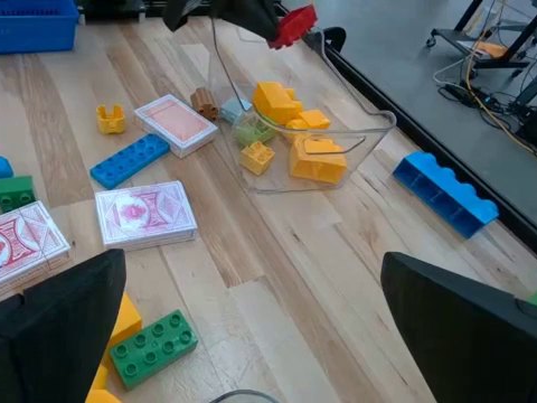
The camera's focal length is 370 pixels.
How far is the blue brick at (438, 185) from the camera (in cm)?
44.5
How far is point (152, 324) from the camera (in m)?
0.295
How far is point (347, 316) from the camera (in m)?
0.358
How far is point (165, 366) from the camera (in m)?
0.288
